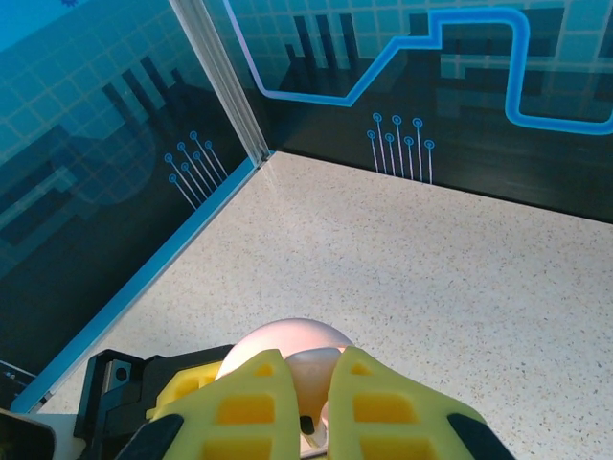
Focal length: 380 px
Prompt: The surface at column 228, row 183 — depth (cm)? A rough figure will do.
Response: 88cm.

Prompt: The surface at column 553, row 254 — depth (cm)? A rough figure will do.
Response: 53cm.

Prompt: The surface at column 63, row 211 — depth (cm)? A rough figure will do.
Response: 63cm.

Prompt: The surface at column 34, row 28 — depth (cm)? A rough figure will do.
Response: 53cm.

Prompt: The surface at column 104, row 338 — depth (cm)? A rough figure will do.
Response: 67cm.

